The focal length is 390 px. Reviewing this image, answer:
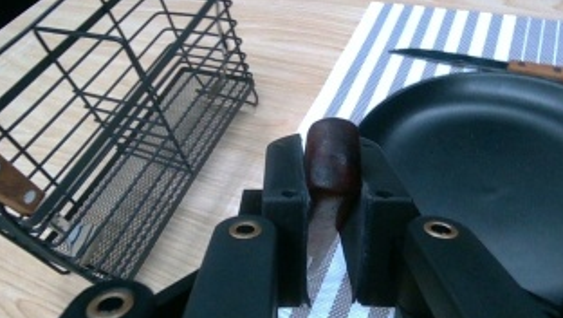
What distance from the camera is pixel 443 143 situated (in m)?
0.303

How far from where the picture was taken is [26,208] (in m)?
0.173

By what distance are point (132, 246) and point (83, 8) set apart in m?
0.416

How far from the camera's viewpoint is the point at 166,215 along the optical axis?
28.5 centimetres

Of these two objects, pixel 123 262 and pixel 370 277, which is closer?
pixel 370 277

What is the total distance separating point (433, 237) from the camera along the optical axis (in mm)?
69

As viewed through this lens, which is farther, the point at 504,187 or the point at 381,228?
the point at 504,187

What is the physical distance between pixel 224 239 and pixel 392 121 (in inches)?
10.58

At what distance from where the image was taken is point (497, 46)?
373 mm

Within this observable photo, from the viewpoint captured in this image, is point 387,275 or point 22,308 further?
point 22,308

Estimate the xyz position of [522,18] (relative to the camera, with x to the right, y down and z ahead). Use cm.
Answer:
(24.2, -14.1, 39.0)

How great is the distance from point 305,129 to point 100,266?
196 mm

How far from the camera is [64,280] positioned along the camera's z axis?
295 mm

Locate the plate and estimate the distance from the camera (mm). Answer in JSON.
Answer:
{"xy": [531, 170], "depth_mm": 277}

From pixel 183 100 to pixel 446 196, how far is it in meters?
0.259

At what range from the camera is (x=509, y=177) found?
27.7 cm

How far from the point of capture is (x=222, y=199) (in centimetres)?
31.7

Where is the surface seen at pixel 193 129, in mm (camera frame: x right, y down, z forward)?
(-75, -25, 334)
